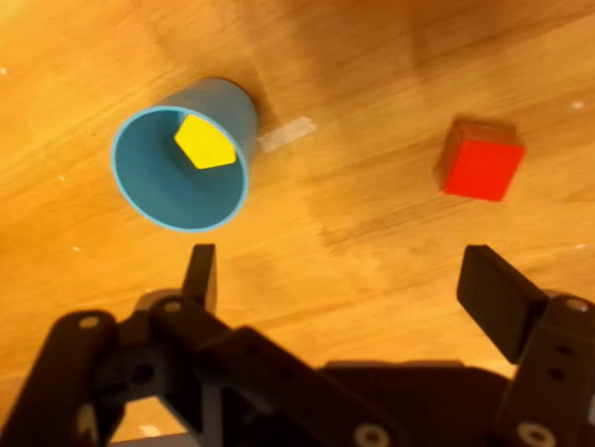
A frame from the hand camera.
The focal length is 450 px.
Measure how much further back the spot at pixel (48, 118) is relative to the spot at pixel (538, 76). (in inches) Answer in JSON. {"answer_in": 1.9}
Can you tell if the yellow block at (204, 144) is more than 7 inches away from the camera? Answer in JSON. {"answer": true}
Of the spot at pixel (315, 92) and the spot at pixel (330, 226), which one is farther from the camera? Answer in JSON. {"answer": "spot at pixel (330, 226)"}
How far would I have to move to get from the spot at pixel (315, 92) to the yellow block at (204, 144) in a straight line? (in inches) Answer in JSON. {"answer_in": 3.1}
